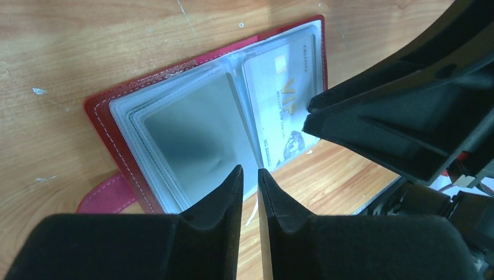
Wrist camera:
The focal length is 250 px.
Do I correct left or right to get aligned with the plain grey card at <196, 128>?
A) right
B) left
B
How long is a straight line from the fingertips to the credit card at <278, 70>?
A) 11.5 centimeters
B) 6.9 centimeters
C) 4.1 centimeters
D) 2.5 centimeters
B
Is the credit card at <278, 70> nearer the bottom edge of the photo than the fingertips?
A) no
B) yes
A
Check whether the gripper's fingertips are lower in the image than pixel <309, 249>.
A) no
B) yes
A
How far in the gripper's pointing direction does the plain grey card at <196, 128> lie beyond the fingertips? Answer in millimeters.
13 millimeters
